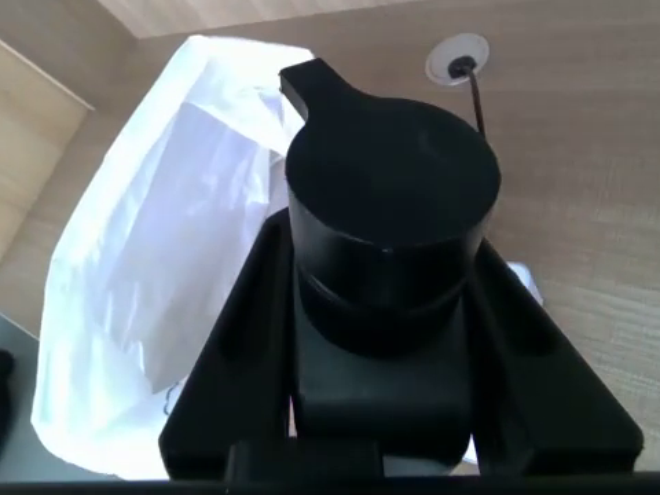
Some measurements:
Prompt: Between the surface at (246,156) and the surface at (32,87), which is further from where the shot was taken?
1. the surface at (246,156) 2. the surface at (32,87)
Response: 2

Prompt: What's the z-distance of the surface at (85,290) from the camera?
1. 18 cm 2. 9 cm 3. 38 cm 4. 4 cm
Response: 3

Prompt: Along the viewing direction, how far away is the surface at (157,260)?
1. 41 cm 2. 88 cm
Response: 1

Prompt: Would you say the surface at (659,127) lies more than 50 cm from where the camera is?
1. Yes 2. No
Response: 2

Prompt: Of the surface at (655,66) and the surface at (187,316), which one is farther from the camera?
1. the surface at (655,66) 2. the surface at (187,316)
Response: 2

Prompt: How much is the distance from the surface at (659,127) to the surface at (157,260)?
1. 27 cm 2. 60 cm 3. 40 cm
Response: 3

Prompt: need distance the surface at (187,316) to the surface at (32,87)
1. 75 cm 2. 48 cm
Response: 2

